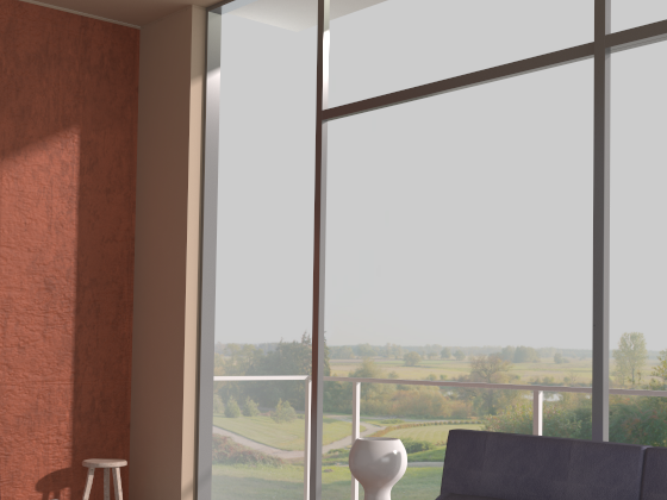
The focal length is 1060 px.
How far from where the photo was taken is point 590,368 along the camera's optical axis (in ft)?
74.3

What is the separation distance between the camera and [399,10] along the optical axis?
76.8ft

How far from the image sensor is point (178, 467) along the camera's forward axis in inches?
228

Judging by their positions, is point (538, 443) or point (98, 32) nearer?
point (538, 443)

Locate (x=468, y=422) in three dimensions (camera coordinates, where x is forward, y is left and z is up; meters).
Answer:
(22.54, -2.92, -3.71)

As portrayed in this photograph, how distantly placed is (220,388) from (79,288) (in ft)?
55.1

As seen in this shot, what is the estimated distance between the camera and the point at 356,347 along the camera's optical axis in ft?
74.5

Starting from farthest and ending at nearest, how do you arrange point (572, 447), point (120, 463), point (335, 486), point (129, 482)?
point (335, 486) > point (129, 482) > point (120, 463) > point (572, 447)

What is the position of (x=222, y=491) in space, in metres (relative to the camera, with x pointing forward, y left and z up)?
(22.41, 2.37, -5.14)

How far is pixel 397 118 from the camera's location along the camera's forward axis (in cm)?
2317

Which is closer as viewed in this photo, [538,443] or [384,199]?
[538,443]

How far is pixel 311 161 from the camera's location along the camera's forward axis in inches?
908

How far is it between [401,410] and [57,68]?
17326mm

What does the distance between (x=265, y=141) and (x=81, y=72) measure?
668 inches

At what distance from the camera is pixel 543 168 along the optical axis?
23.1 m

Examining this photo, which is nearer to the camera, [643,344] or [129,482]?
[129,482]

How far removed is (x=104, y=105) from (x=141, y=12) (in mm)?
574

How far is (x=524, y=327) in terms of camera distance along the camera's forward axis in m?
22.7

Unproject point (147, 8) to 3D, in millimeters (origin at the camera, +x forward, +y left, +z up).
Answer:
(6118, 1051, 1362)

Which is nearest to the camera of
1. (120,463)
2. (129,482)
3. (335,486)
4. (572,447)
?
(572,447)

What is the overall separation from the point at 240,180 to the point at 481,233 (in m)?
5.37

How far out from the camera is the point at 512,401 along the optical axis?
22.6 meters

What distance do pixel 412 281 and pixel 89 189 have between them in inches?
668
